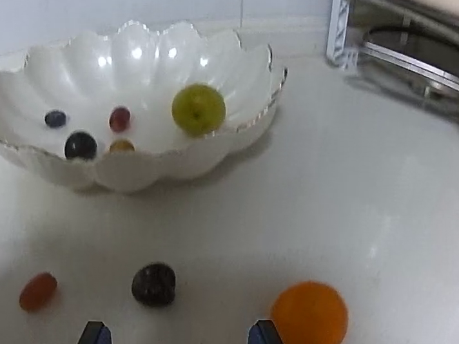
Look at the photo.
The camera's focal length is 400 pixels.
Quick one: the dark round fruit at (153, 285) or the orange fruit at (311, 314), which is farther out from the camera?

The dark round fruit.

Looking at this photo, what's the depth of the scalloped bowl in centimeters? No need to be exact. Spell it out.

Forty-four centimetres.

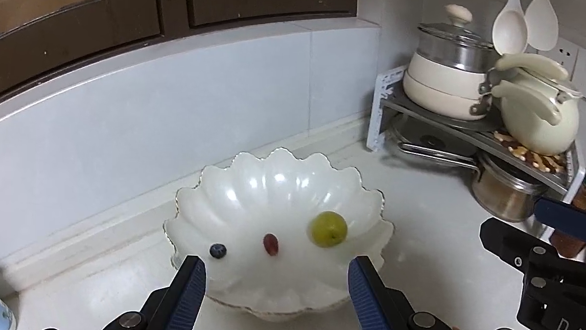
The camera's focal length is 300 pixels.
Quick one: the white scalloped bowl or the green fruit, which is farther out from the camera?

The white scalloped bowl.

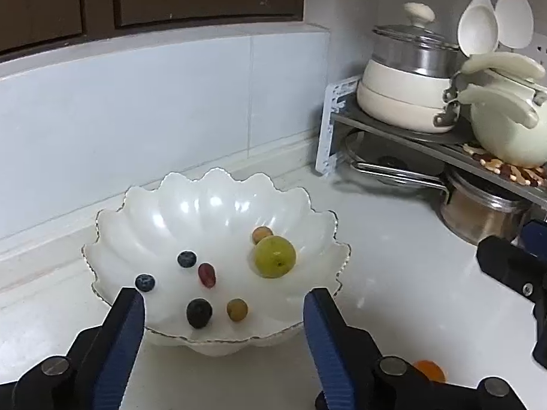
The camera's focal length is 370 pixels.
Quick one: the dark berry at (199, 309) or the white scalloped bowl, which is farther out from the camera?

The white scalloped bowl.

